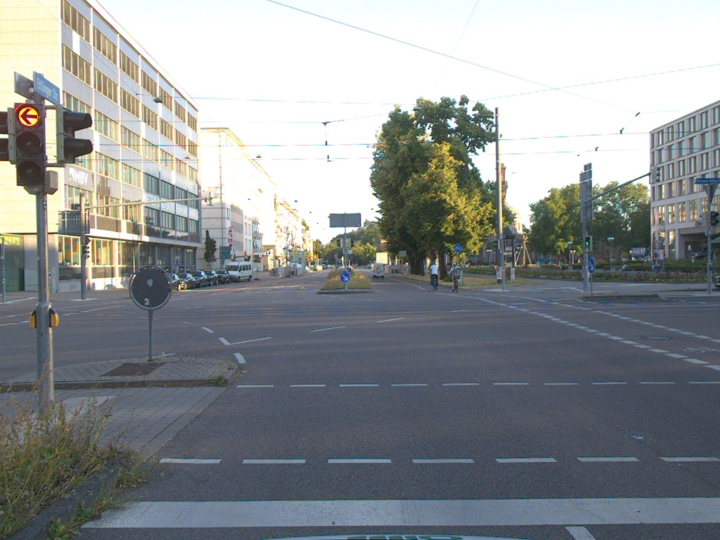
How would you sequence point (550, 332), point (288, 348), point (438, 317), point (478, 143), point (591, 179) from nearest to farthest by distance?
point (288, 348), point (550, 332), point (438, 317), point (591, 179), point (478, 143)

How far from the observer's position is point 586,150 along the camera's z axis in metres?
26.2

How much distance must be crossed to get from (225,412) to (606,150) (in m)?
21.7

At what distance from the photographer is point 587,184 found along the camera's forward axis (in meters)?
43.2

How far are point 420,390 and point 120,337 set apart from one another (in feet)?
32.2

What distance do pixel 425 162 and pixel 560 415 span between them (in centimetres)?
6116

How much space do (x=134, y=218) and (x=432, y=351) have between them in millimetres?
62229

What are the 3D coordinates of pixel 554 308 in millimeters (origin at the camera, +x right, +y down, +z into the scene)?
(6241, 1155, 23264)

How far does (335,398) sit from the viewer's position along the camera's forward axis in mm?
8883

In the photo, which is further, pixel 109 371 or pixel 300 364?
pixel 300 364

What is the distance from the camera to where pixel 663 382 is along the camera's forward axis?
10008mm

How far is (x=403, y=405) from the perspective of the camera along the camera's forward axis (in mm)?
8413

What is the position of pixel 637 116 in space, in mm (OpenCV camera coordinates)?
(8332, -4394, 21706)

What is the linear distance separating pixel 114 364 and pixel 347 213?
35.3 meters

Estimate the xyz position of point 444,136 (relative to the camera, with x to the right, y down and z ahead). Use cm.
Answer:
(787, -1188, 6770)

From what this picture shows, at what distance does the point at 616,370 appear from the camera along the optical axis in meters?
11.1

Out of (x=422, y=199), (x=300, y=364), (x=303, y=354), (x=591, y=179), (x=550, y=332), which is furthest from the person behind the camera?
(x=422, y=199)

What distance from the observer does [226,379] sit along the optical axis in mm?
9804

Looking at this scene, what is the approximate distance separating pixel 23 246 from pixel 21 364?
145ft

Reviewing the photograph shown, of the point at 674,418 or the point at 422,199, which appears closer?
the point at 674,418

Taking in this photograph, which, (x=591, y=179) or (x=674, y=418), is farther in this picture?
(x=591, y=179)

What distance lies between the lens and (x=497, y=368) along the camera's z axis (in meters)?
11.5

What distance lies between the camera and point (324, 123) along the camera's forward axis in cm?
2135
